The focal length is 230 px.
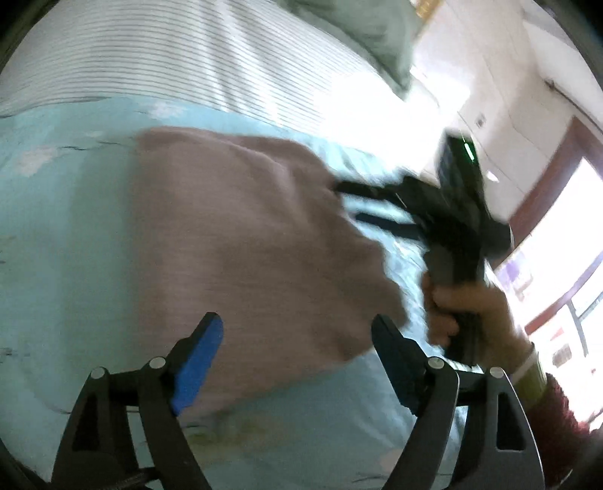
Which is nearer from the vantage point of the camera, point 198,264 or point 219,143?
point 198,264

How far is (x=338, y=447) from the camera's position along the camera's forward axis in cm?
13.3

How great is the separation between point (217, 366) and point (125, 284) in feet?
0.301

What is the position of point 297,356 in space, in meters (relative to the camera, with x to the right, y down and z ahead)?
(0.000, 0.081, 0.169)

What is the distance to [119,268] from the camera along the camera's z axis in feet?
0.466

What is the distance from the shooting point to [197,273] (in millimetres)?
167

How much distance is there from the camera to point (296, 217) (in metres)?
0.239

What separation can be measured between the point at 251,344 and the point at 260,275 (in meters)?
0.059

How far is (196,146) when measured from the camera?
229 mm

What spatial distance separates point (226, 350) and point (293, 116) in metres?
0.474

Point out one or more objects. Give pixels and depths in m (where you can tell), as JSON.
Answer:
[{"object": "bright doorway", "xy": [558, 241]}, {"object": "folded pale pink knit garment", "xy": [241, 241], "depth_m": 0.198}, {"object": "light blue flowered bedsheet", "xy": [49, 211]}]

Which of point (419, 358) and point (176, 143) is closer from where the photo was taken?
point (419, 358)

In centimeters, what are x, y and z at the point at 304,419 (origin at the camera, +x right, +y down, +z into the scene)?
(0.5, 12.6, 14.5)

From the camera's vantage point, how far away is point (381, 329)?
0.094 m

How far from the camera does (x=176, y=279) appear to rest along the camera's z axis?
0.157 m

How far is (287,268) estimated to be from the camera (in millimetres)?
208

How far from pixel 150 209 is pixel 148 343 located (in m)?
0.116

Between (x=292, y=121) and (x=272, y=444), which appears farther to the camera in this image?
(x=292, y=121)
